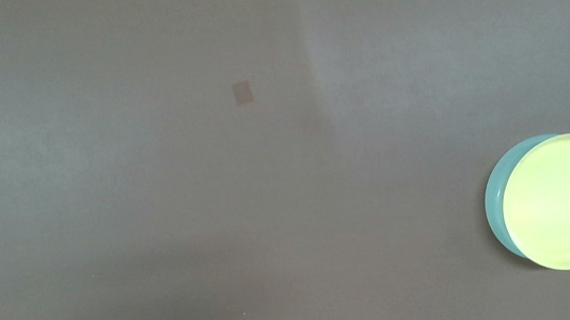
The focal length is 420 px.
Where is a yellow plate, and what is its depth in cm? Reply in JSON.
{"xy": [569, 188], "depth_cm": 57.3}
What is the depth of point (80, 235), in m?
0.598
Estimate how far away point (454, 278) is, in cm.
60.3
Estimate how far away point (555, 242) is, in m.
0.582
